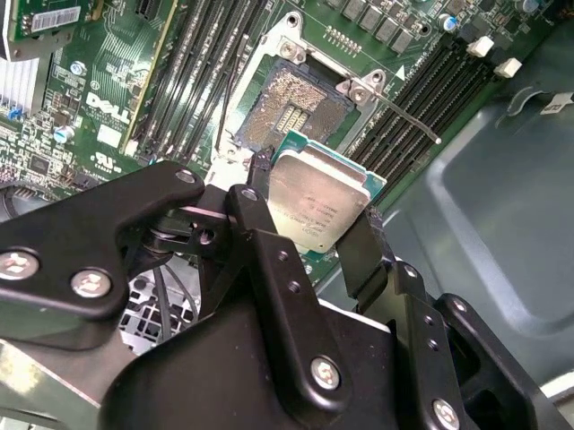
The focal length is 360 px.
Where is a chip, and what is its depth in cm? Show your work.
Position in the image: (316, 190)
Edge pixels: (270, 171), (355, 221)
Apparent span = √((355 − 270)² + (221 − 171)²) = 99 px
Physical span ≈ 4.2 cm
Depth = focal length × physical span ÷ apparent span = 360 × 4.2 ÷ 99 = 15.3 cm
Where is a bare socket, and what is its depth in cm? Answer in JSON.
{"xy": [291, 107], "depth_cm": 20.9}
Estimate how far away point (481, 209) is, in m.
0.182
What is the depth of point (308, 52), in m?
0.189
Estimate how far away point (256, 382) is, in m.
0.063
